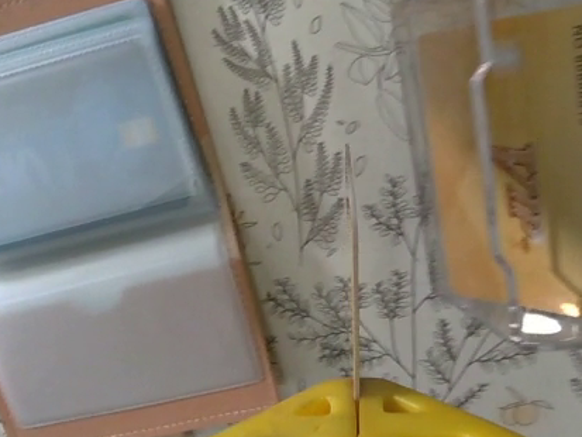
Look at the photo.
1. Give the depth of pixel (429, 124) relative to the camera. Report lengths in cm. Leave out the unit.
17.3
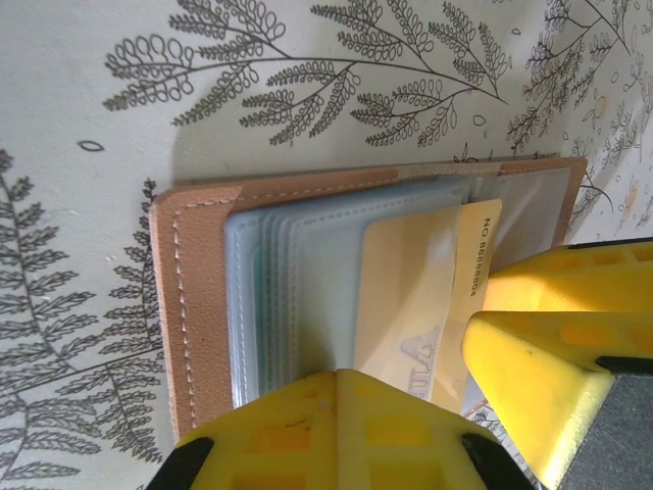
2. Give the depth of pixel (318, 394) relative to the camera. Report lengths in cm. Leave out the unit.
7.8
